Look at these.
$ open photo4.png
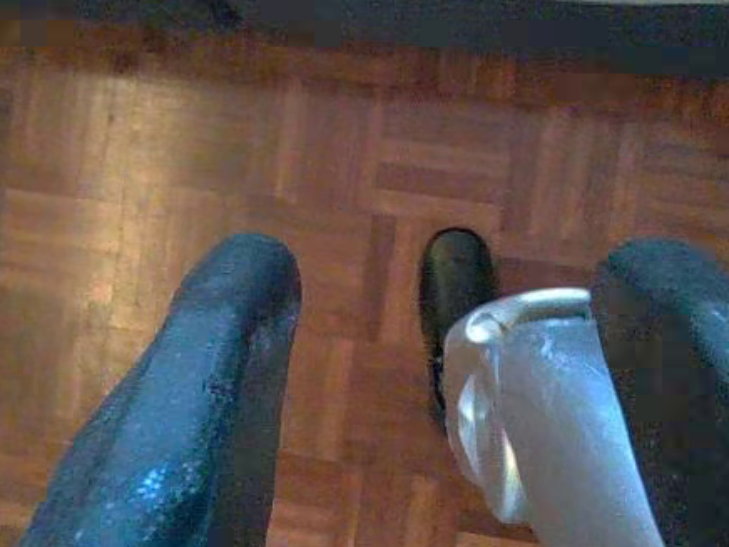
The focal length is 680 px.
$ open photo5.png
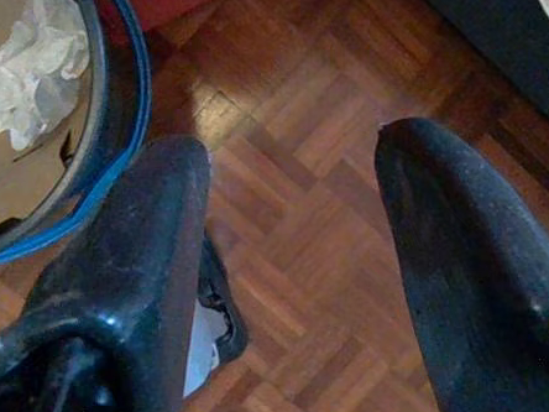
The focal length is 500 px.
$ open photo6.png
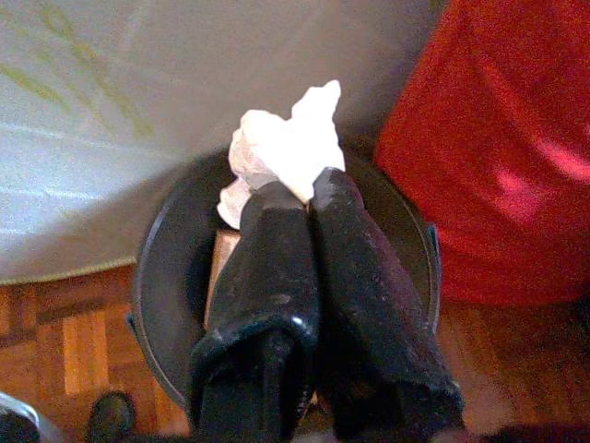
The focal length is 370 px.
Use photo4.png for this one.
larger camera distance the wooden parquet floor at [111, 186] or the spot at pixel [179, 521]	the wooden parquet floor at [111, 186]
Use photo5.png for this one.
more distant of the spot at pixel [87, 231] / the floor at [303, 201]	the floor at [303, 201]
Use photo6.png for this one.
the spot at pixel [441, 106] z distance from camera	24.9 cm
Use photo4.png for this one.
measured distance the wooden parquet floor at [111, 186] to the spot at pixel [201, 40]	17.3 cm
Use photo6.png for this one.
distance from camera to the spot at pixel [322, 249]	6.5 cm
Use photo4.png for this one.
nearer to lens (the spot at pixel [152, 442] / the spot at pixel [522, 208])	the spot at pixel [152, 442]
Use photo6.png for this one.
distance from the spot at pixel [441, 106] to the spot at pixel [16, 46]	27.2 cm
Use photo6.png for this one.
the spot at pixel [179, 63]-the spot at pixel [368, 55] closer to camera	the spot at pixel [179, 63]
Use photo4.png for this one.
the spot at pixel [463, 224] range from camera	66.6 cm
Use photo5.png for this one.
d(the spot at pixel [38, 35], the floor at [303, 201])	34.7 cm
